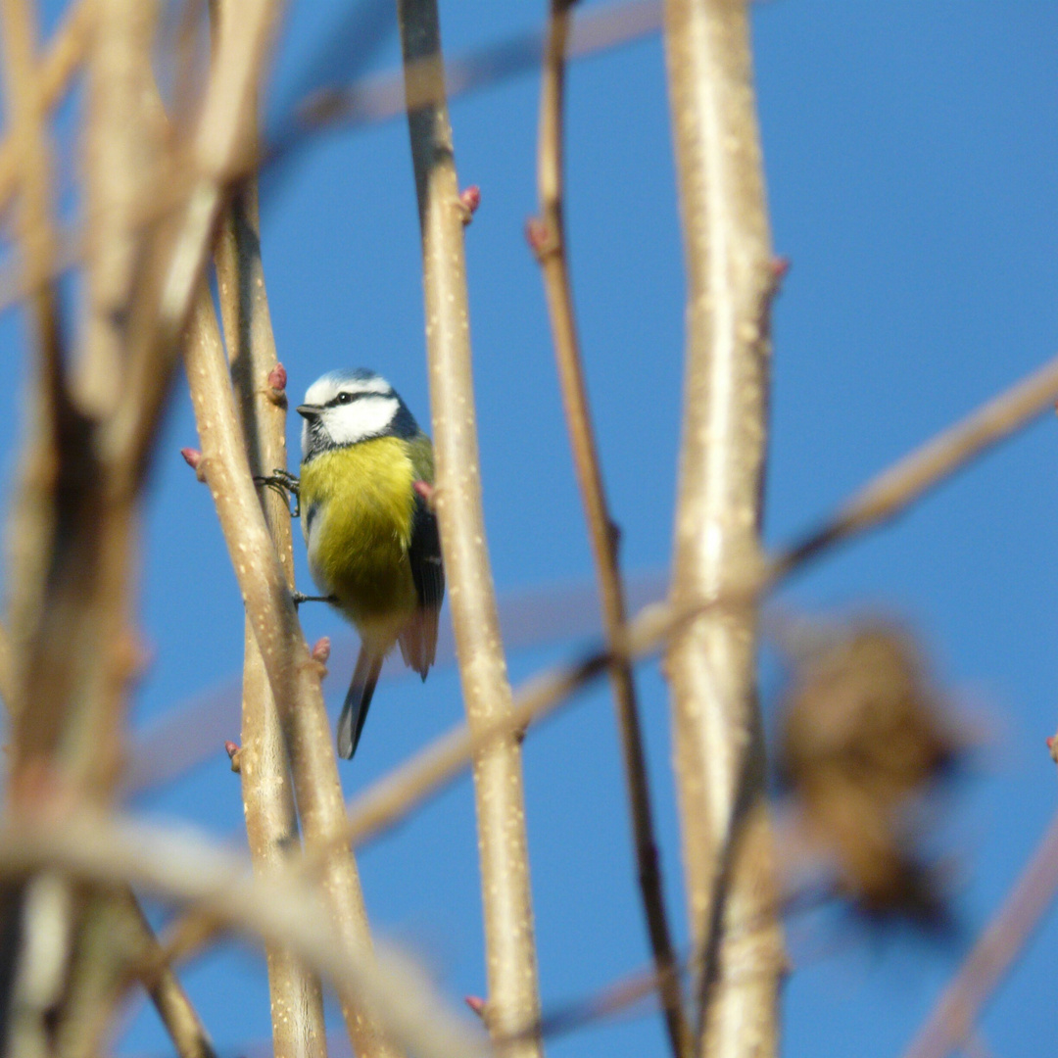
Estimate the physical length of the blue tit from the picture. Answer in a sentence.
It comes to about 0.108 m.

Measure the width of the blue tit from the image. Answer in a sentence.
My estimate is 0.036 m.

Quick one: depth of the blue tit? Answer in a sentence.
The blue tit sits about 0.575 m away.

